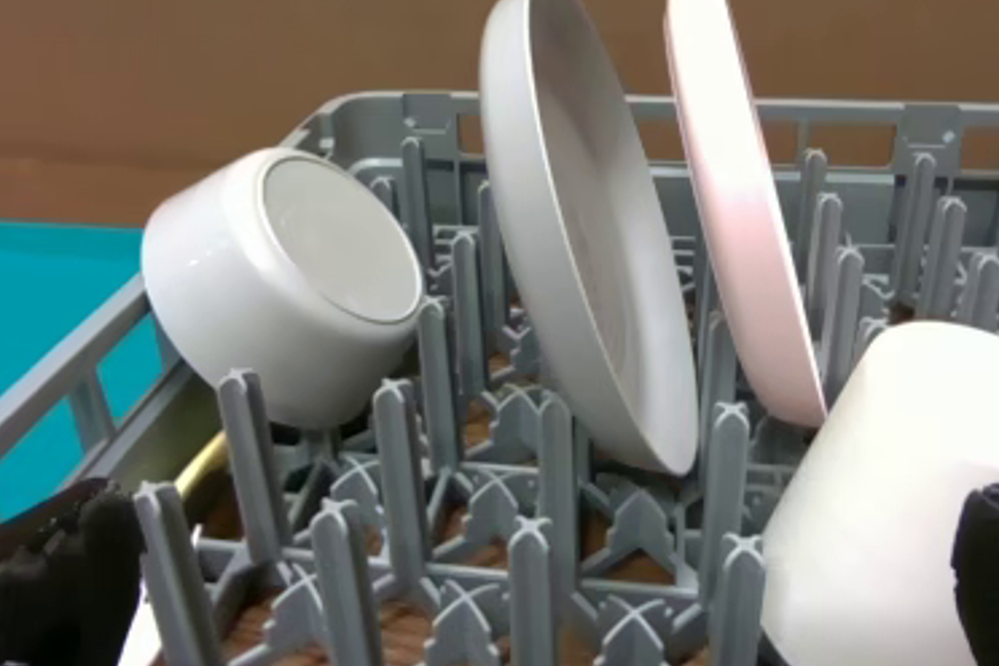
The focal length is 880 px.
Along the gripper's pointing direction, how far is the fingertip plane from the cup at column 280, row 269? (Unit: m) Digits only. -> 0.195
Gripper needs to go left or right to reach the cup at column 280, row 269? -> left
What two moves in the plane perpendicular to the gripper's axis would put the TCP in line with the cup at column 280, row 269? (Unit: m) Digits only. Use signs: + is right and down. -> [-0.094, 0.075]
